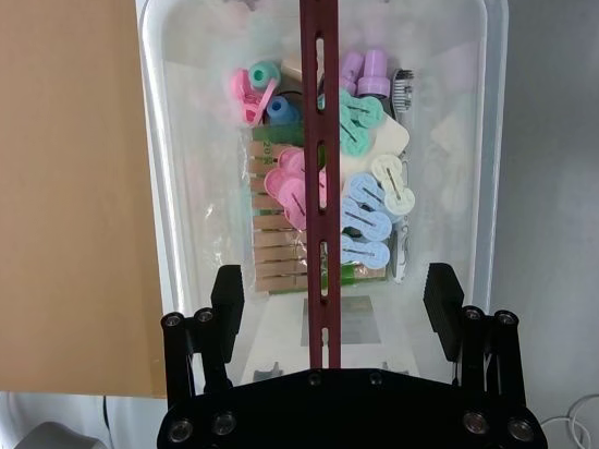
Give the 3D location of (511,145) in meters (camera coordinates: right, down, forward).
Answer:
(0.201, -0.075, 0.402)

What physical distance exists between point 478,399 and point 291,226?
10.55 inches

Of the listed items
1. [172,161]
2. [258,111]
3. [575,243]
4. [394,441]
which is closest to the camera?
[394,441]

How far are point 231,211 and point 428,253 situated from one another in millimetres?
190

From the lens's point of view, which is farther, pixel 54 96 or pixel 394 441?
pixel 54 96

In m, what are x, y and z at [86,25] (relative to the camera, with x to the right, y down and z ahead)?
(-0.203, -0.190, 0.411)

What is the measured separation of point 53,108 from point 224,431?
0.434 metres

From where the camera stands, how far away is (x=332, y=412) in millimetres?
111

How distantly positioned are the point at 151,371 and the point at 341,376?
44.7 centimetres

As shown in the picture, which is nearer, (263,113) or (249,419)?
(249,419)

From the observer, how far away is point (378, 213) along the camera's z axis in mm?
366

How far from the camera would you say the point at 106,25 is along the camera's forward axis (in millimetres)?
410

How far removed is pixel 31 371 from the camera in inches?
20.34

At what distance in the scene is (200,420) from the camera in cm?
10.9

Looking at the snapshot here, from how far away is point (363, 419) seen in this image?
109mm

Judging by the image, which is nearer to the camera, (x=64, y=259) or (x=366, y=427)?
(x=366, y=427)

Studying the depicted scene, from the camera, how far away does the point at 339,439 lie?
104 mm

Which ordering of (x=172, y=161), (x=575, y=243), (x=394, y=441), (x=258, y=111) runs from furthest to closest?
(x=575, y=243), (x=258, y=111), (x=172, y=161), (x=394, y=441)

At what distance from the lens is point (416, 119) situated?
1.228 ft

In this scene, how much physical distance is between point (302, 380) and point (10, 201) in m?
0.467

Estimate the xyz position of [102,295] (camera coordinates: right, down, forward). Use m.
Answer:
(-0.224, 0.081, 0.486)

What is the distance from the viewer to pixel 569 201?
42.0 centimetres

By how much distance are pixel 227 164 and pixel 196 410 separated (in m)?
0.294
